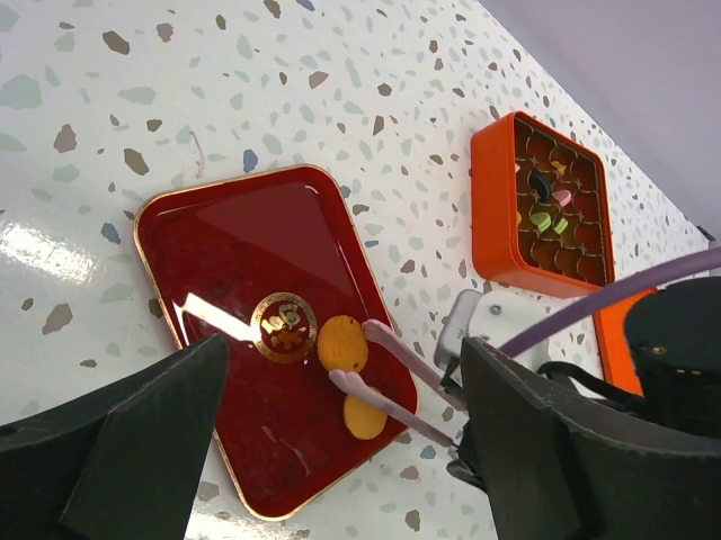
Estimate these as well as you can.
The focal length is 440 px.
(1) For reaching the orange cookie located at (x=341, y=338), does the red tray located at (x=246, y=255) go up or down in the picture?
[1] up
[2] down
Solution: 2
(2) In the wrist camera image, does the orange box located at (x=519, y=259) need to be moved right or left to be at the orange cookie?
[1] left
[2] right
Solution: 1
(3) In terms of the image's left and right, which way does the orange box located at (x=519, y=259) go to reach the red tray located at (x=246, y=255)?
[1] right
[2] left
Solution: 2
